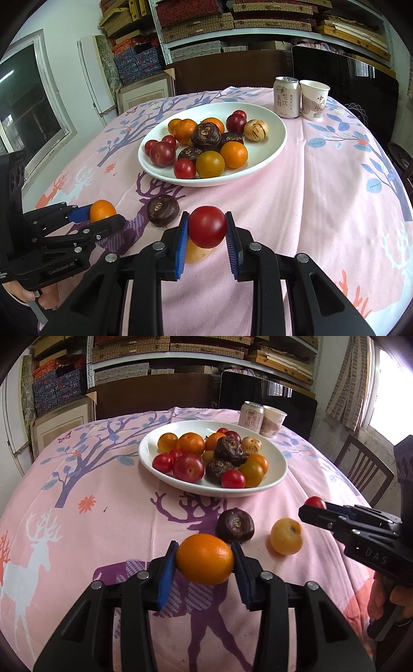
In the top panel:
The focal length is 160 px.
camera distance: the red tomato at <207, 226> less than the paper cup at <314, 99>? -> yes
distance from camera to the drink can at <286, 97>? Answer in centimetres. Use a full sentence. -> From the viewpoint of this photo, the drink can at <286, 97> is 27.8 centimetres away.
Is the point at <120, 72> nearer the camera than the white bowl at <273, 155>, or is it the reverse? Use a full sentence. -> Measured from the camera, the closer of the point at <120, 72> and the white bowl at <273, 155> is the white bowl at <273, 155>.
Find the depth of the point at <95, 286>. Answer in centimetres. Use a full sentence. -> In this image, the depth of the point at <95, 286> is roughly 4.4 centimetres.
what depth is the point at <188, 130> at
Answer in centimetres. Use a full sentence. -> The point at <188, 130> is at a depth of 26.1 centimetres.
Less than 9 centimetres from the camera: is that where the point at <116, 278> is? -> yes
